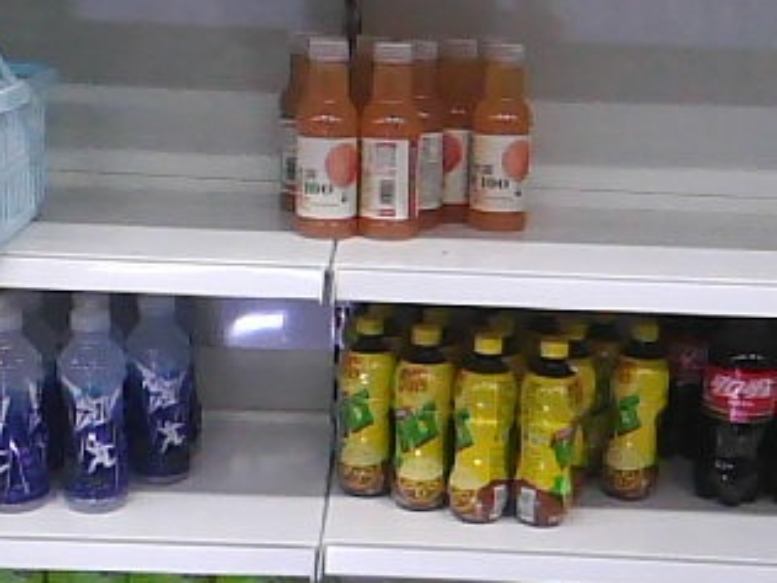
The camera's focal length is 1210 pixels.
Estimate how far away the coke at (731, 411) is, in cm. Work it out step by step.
Actual size ≈ 8.3 cm
Edges: (703, 408), (773, 416)
Size in pixels = √((773 − 703)² + (416 − 408)²) = 70 px
Depth = focal length × actual size ÷ size in pixels = 1210 × 8.3 ÷ 70 = 143.5 cm
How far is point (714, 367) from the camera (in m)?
1.354
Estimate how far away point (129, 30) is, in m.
1.432
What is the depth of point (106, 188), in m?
1.466
